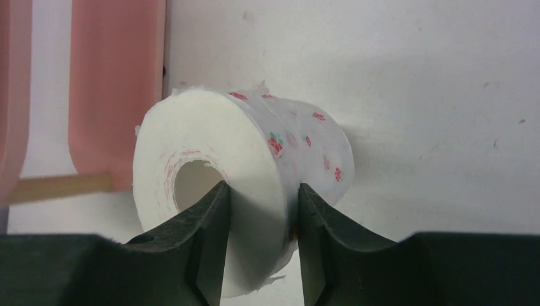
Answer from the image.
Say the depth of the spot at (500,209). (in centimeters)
26.3 centimeters
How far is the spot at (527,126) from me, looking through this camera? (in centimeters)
25.7 centimeters
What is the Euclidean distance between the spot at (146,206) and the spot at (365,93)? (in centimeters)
25.3 centimeters
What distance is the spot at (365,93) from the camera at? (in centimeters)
31.0 centimeters
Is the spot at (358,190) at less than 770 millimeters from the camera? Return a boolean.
true
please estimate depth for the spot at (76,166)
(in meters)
0.443 meters
